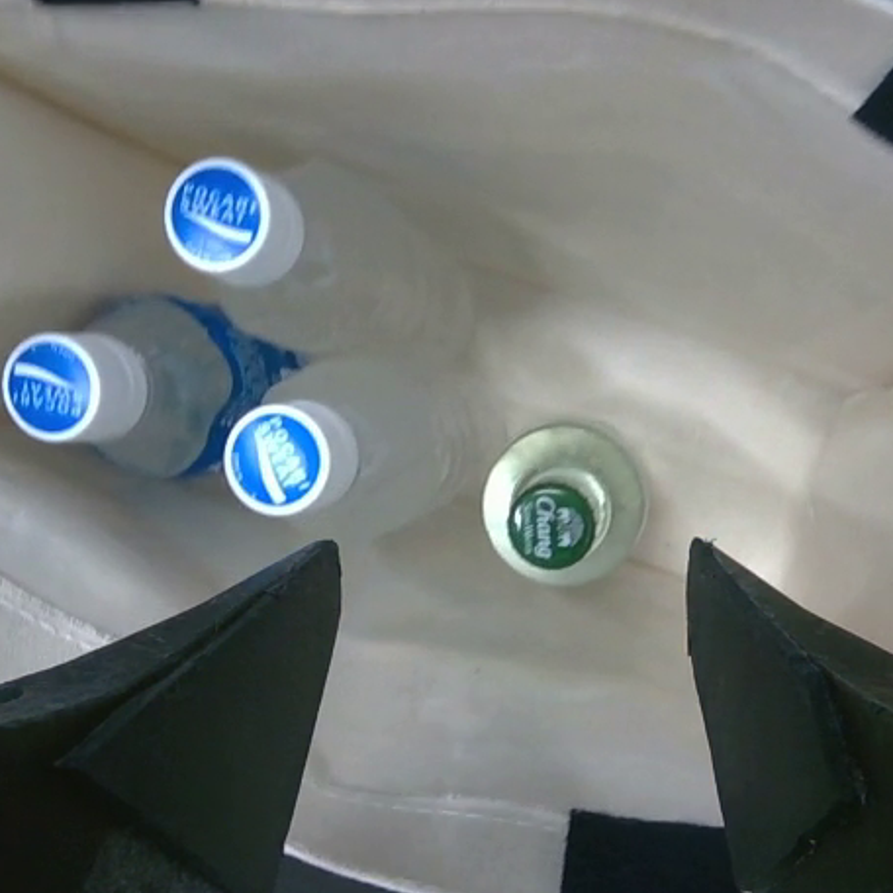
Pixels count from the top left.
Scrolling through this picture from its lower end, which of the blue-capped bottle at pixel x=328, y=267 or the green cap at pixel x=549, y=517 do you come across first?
the green cap
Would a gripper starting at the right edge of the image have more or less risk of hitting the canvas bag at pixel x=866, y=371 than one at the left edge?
more
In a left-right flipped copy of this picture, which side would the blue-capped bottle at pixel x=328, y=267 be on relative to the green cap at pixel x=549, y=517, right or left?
right
